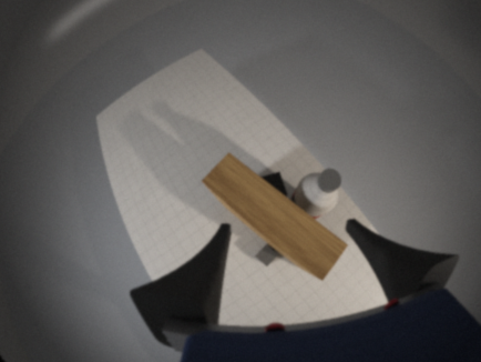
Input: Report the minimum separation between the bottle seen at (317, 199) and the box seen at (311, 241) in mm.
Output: 10mm
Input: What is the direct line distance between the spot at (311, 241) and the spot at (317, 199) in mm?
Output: 60mm
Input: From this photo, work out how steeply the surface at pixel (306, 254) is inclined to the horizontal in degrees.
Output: 0 deg
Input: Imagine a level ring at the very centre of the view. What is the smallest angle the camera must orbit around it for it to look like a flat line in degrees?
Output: 70 deg
